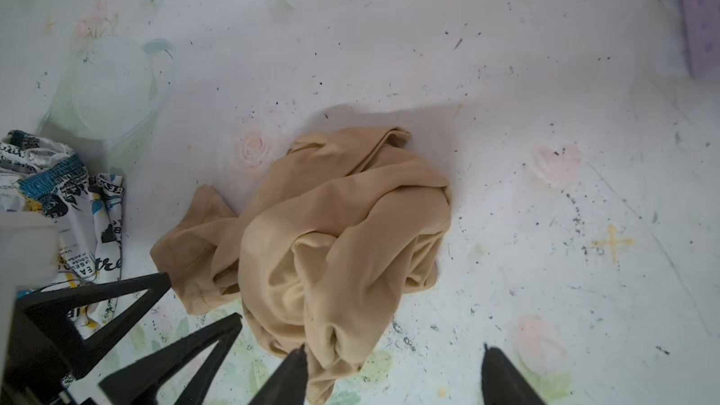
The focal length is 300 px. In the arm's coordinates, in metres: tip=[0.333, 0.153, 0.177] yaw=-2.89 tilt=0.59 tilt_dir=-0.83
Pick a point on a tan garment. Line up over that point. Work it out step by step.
Tan garment: at (332, 240)
Spot straight below the gripper: (452, 265)
Offset right in the picture ≈ -0.067 m
Offset up in the picture ≈ 0.026 m
Picture right, in the arm's axes = (cos(yaw), sin(yaw)) = (cos(-2.89), sin(-2.89)) = (-0.969, -0.249)
Picture up, in the arm's axes = (-sin(yaw), cos(yaw)) = (0.249, -0.969)
Move = offset right * picture right + offset up * picture up = -0.067 * (-0.969, -0.249) + 0.026 * (0.249, -0.969) = (0.071, -0.009) m
New position = tip + move = (0.333, 0.153) + (0.071, -0.009) = (0.404, 0.144) m
Length of the move = sqrt(0.071^2 + (-0.009)^2) = 0.072 m
Lined up before the move (within 0.02 m)? 0.072 >= 0.02, so no
